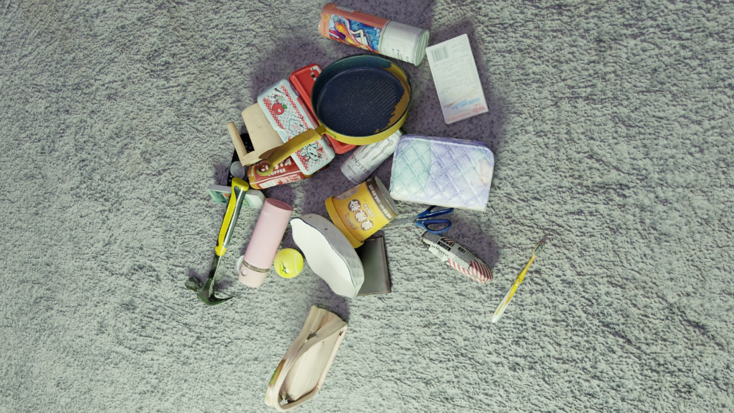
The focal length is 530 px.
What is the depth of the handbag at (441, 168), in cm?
102.2
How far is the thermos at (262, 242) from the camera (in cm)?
117.7
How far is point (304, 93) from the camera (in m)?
1.057
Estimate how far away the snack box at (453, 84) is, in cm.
103.0
